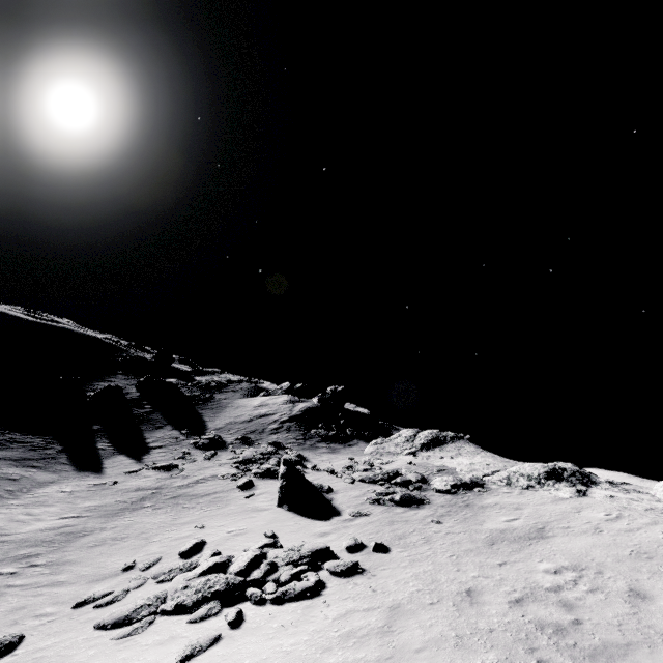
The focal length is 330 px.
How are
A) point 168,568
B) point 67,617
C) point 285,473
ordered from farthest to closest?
point 285,473 → point 168,568 → point 67,617

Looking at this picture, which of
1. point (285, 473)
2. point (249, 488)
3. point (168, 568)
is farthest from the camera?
point (249, 488)

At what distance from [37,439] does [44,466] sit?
5.52m

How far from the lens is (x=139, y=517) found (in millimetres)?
17688

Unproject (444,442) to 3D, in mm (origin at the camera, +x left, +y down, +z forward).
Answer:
(-10164, 9978, 29703)

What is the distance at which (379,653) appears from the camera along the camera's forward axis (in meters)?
6.87

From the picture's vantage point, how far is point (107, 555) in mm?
13906

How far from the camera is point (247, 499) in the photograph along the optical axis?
19531 millimetres

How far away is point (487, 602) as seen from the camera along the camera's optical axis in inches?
334

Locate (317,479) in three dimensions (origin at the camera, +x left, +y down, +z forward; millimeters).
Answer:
(931, 9832, 22078)

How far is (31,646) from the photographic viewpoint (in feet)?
28.9

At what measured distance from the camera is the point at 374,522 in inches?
583

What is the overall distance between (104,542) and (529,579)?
55.9 ft

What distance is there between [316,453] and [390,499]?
12879 millimetres

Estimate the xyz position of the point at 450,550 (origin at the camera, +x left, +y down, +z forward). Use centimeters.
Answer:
(-419, 774, 1170)

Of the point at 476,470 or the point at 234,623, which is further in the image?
the point at 476,470

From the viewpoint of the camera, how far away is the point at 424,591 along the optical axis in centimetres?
909

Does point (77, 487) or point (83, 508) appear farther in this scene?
point (77, 487)

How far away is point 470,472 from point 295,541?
13.3m

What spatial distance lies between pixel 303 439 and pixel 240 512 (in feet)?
46.5

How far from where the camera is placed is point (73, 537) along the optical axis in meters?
15.2

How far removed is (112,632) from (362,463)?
17.1m

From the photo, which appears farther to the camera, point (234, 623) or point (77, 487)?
point (77, 487)
